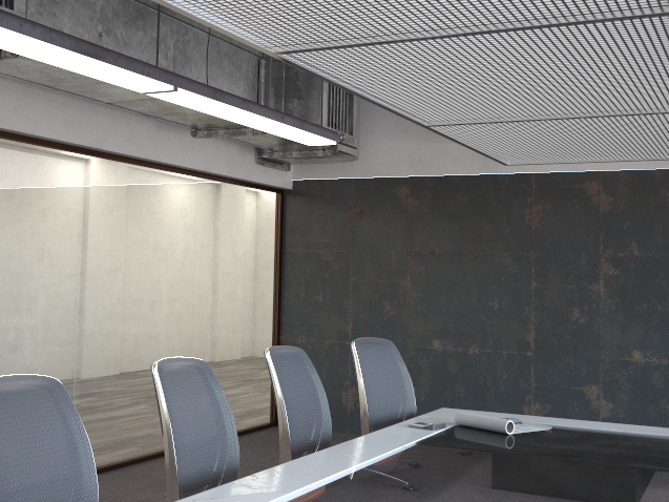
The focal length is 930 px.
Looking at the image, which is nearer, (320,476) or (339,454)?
(320,476)

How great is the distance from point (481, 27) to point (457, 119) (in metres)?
1.70

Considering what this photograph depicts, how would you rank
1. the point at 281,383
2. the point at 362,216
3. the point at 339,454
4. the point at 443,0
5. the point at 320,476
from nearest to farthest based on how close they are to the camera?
the point at 443,0, the point at 320,476, the point at 339,454, the point at 281,383, the point at 362,216

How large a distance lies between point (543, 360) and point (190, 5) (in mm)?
6493

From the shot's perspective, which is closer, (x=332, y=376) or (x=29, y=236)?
(x=29, y=236)

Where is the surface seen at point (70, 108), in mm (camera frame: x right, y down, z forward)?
(-1883, -1015, 6529)

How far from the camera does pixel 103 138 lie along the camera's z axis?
686 cm

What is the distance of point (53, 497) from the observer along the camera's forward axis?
2.99 m

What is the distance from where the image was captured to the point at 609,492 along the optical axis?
3.58 m

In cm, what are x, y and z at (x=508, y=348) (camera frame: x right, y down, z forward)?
(159, 89, 869)

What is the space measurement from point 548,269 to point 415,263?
4.17 feet

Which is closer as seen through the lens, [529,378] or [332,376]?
[529,378]

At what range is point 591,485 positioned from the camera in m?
3.68

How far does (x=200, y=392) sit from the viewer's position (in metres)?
3.90

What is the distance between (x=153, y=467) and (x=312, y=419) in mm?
3052

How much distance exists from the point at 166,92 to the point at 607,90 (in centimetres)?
218

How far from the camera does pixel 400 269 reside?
9.15 metres

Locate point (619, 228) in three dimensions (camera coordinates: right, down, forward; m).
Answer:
(2.49, -0.20, 8.32)

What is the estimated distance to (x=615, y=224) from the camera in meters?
8.33

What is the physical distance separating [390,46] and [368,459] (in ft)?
5.90

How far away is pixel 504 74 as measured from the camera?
3.59m

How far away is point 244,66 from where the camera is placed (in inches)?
271

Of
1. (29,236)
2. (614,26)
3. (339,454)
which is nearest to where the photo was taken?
(614,26)
